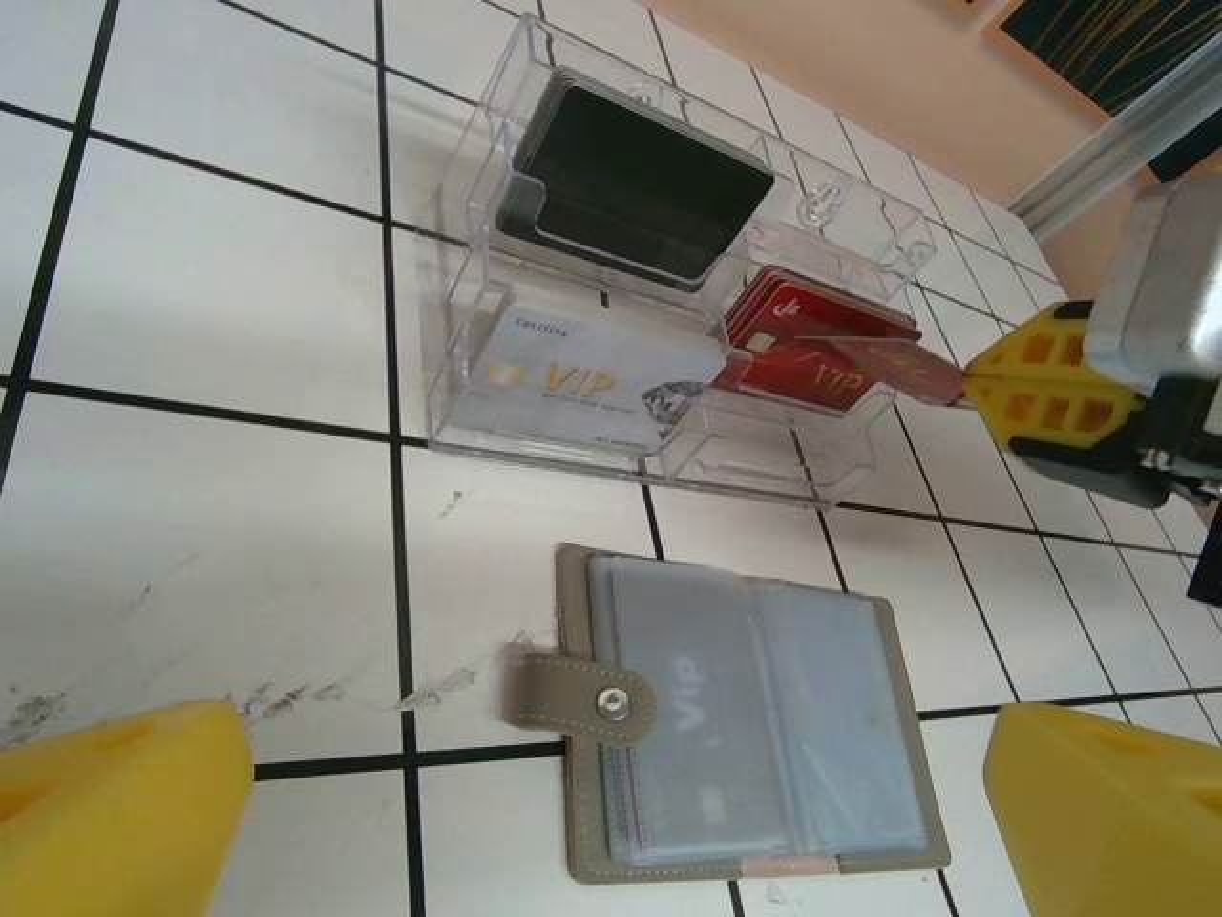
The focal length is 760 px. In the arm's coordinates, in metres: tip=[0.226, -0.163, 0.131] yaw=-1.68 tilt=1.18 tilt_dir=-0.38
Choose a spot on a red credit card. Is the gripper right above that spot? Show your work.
Red credit card: pixel (869, 363)
Spot straight below the gripper: (333, 869)
Error right in the image ≈ 0.147 m
Error up in the image ≈ 0.179 m
Image right, in the arm's axes = (cos(yaw), sin(yaw)) = (cos(-1.68), sin(-1.68)) = (-0.109, -0.994)
Image up, in the arm's axes = (-sin(yaw), cos(yaw)) = (0.994, -0.109)
Move = error right · image right + error up · image up = 0.147 · (-0.109, -0.994) + 0.179 · (0.994, -0.109) = (0.162, -0.166) m
Target = tip + move = (0.226, -0.163) + (0.162, -0.166) = (0.388, -0.329) m
Length of the move = √(0.162² + (-0.166)²) = 0.232 m
Lined up (within 0.02 m)? 0.232 ≥ 0.02, so no
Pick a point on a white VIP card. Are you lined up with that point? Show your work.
White VIP card: pixel (573, 373)
Spot straight below the gripper: (333, 869)
Error right in the image ≈ 0.037 m
Error up in the image ≈ 0.148 m
Image right, in the arm's axes = (cos(yaw), sin(yaw)) = (cos(-1.68), sin(-1.68)) = (-0.109, -0.994)
Image up, in the arm's axes = (-sin(yaw), cos(yaw)) = (0.994, -0.109)
Move = error right · image right + error up · image up = 0.037 · (-0.109, -0.994) + 0.148 · (0.994, -0.109) = (0.143, -0.053) m
Target = tip + move = (0.226, -0.163) + (0.143, -0.053) = (0.369, -0.216) m
Length of the move = √(0.143² + (-0.053)²) = 0.153 m
Lined up (within 0.02 m)? 0.153 ≥ 0.02, so no
